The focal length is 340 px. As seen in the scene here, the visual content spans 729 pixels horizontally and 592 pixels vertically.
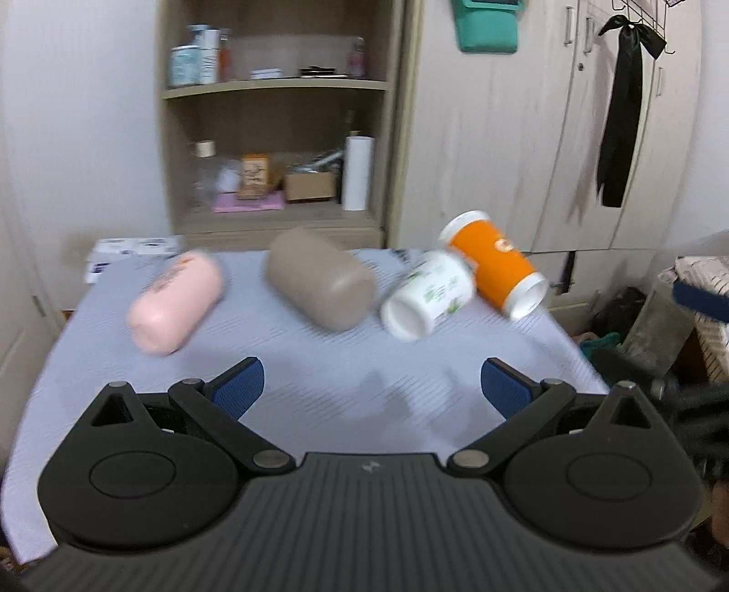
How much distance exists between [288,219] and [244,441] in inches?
28.37

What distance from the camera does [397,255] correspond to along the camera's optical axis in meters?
0.470

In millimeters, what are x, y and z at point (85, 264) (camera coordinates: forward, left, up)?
(994, 1115, 68)

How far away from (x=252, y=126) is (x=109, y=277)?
0.630 meters

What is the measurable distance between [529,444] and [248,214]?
78.9 centimetres

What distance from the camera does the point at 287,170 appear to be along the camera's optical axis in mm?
838

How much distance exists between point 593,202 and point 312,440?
3.053ft

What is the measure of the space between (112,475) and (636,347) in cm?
117.5

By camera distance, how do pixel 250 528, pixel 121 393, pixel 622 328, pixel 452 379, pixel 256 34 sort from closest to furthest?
pixel 250 528
pixel 121 393
pixel 452 379
pixel 256 34
pixel 622 328

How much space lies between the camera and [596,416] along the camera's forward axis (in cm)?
6.8

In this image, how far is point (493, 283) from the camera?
0.371 m

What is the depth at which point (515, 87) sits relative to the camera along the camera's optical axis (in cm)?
57.4

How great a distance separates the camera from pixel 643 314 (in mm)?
788

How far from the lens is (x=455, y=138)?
62.5 cm

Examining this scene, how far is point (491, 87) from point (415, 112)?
0.174 m

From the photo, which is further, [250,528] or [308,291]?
[308,291]

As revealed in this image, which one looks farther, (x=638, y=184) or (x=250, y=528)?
(x=638, y=184)

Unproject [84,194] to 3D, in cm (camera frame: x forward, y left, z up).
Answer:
(85.7, 100.5, 30.8)

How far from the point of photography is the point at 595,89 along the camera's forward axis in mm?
587

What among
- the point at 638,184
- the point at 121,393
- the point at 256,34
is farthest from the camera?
the point at 638,184

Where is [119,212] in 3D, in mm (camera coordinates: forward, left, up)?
(936, 872, 242)

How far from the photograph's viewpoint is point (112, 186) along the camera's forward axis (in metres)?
0.880
